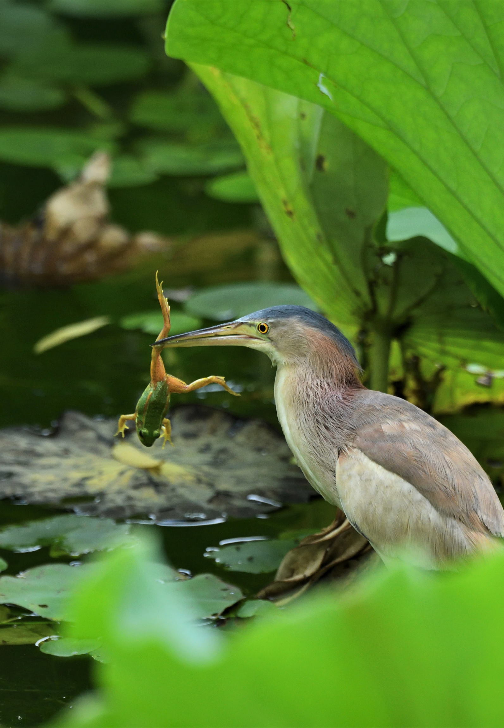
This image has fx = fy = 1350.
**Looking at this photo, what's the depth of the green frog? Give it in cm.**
61.4 cm.

